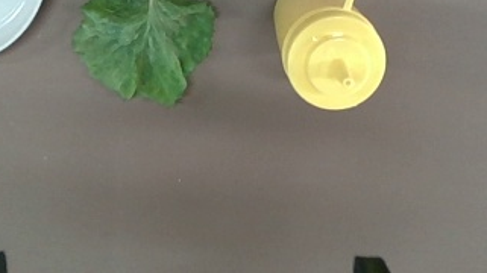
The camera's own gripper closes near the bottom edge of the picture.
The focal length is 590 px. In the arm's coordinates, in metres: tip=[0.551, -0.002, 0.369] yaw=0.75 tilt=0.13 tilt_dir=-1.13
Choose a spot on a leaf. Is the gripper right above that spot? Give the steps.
Leaf: pixel (141, 38)
Spot straight below the gripper: (226, 23)
Offset right in the image ≈ -0.073 m
Offset up in the image ≈ -0.010 m
Image right, in the arm's axes = (cos(yaw), sin(yaw)) = (cos(0.75), sin(0.75)) = (0.732, 0.682)
Image up, in the arm's axes = (-sin(yaw), cos(yaw)) = (-0.682, 0.732)
Move = offset right × image right + offset up × image up = -0.073 × (0.732, 0.682) + (-0.010) × (-0.682, 0.732) = (-0.047, -0.057) m
Target = tip + move = (0.551, -0.002) + (-0.047, -0.057) = (0.504, -0.059) m
Length of the move = √((-0.047)² + (-0.057)²) = 0.074 m
Lined up (within 0.02 m)? 0.074 ≥ 0.02, so no
